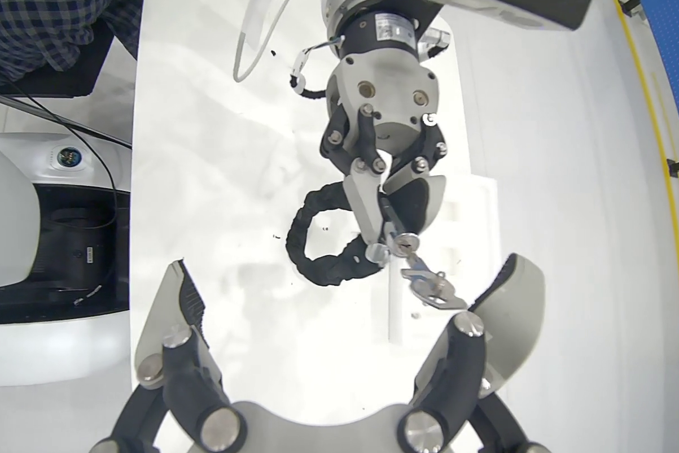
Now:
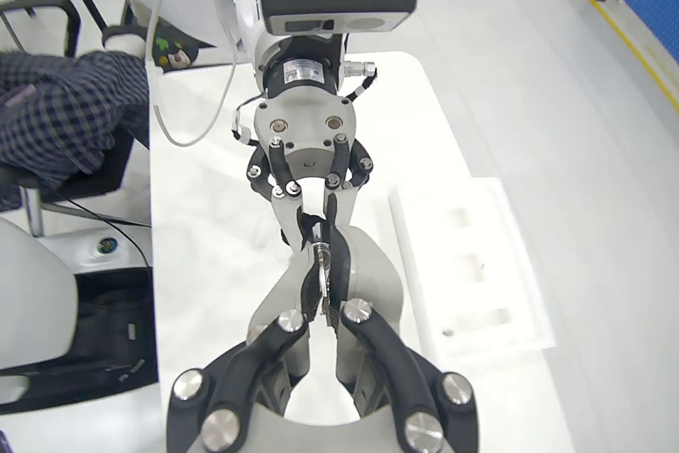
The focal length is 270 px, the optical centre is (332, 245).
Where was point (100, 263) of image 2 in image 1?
[60, 176]
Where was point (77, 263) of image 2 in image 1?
[33, 172]
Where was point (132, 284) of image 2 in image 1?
[94, 205]
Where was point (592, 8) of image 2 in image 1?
[618, 19]
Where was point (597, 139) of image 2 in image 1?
[581, 153]
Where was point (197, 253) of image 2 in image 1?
[183, 192]
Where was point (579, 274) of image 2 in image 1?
hidden
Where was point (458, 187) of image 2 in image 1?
[459, 180]
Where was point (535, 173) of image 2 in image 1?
[518, 171]
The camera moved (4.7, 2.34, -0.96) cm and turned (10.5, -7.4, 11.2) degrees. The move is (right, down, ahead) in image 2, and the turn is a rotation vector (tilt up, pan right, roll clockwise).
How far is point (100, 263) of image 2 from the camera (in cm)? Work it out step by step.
Match in image 1: (60, 176)
Lens distortion: too large to triangulate
Estimated depth ≈ 66.2 cm
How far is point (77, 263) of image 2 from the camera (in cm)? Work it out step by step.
Match in image 1: (33, 172)
Lens distortion: too large to triangulate
Estimated depth ≈ 65.9 cm
